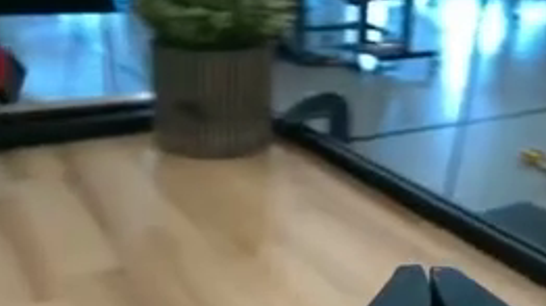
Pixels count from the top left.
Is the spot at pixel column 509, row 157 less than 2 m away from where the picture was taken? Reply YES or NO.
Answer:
NO
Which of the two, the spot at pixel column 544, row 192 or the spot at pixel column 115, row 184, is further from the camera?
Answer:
That would be the spot at pixel column 544, row 192.
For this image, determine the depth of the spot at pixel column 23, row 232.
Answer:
0.57 m, roughly.
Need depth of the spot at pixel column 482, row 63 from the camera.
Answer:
5.31 m from the camera.
